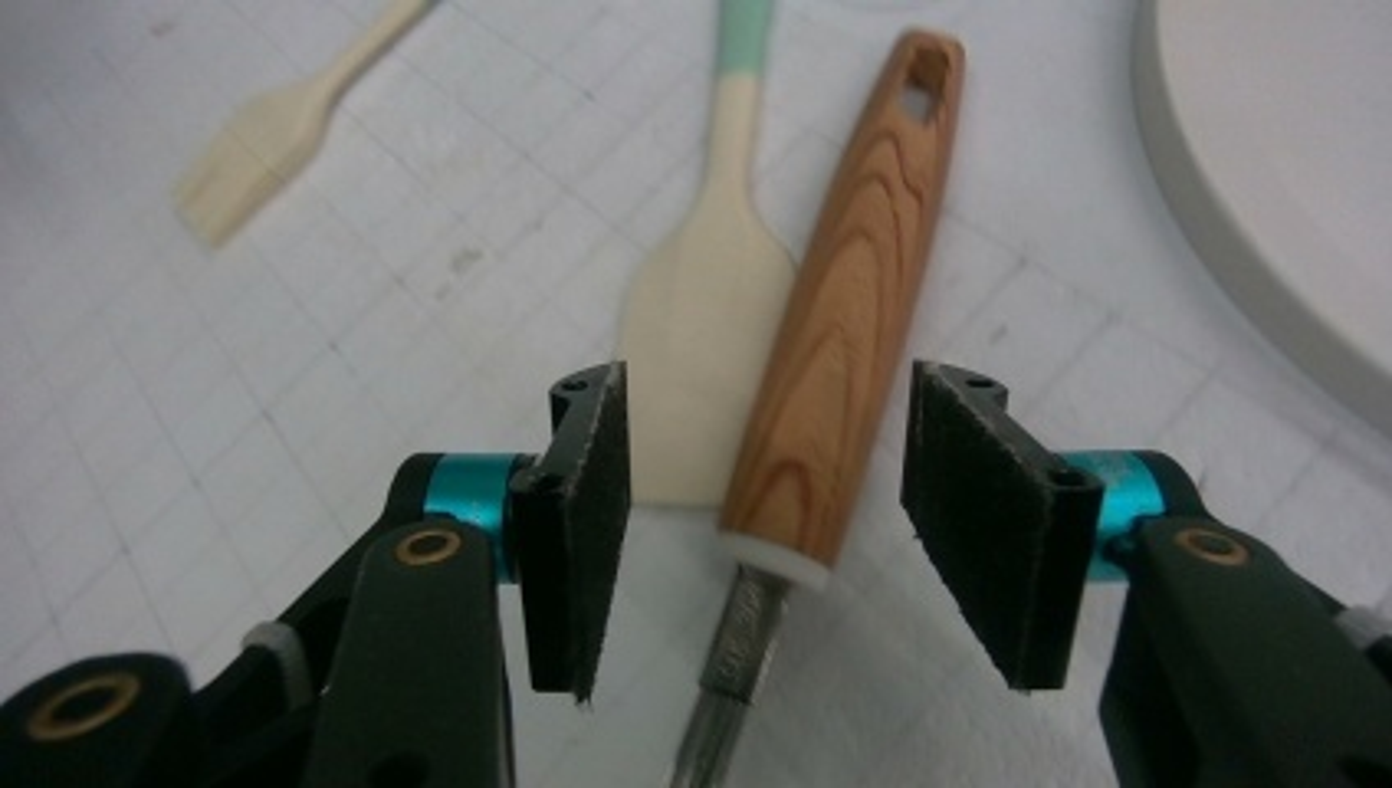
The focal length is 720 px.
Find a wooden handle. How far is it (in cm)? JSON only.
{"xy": [828, 375], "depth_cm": 12.9}
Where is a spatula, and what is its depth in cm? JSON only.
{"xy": [707, 297], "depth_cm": 15.5}
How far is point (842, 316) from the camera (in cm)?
13.3
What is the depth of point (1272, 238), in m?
0.121
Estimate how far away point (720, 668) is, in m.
0.130
